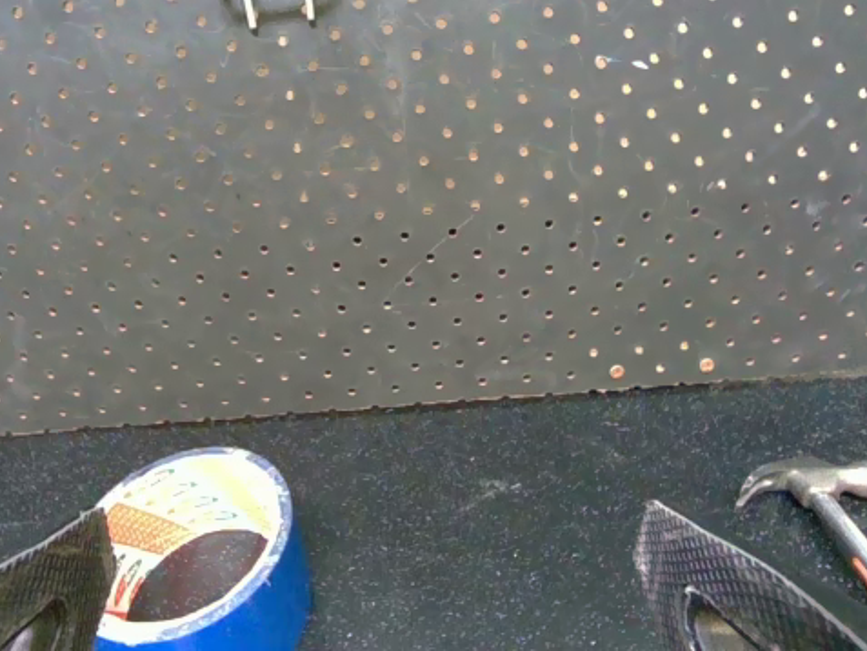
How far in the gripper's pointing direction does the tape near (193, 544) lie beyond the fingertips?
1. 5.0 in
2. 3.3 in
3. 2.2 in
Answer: 1.
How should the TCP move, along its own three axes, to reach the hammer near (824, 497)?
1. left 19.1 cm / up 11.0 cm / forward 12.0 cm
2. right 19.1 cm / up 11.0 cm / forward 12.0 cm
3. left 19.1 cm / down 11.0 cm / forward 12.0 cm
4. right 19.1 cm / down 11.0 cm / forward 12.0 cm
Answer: 4.
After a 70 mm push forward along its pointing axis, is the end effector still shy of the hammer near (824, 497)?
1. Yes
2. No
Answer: 1.
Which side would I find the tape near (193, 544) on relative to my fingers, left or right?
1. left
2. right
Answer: 1.
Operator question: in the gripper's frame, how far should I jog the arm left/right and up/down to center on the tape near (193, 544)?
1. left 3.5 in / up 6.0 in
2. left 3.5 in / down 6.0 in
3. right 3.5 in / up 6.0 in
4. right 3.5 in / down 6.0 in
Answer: 2.
